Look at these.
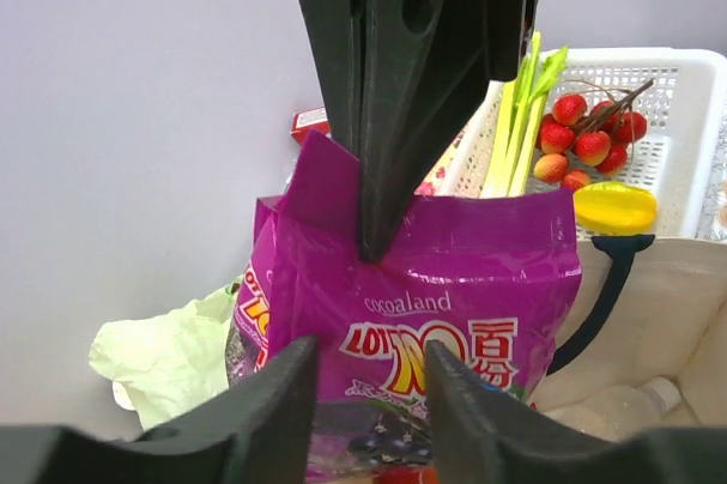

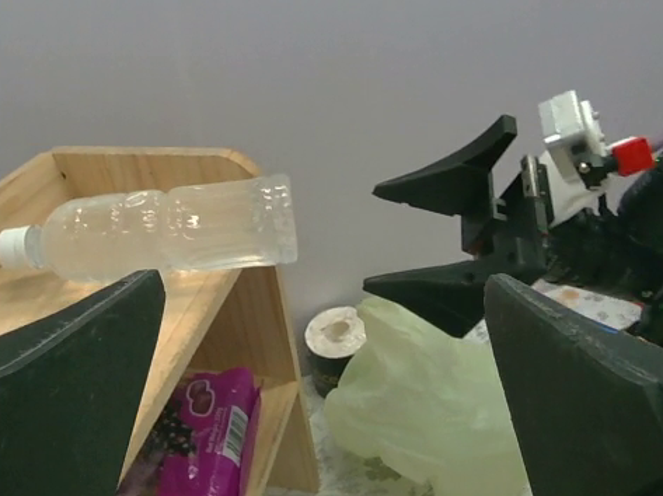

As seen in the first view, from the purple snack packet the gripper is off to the left.
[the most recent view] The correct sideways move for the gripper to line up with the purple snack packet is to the left.
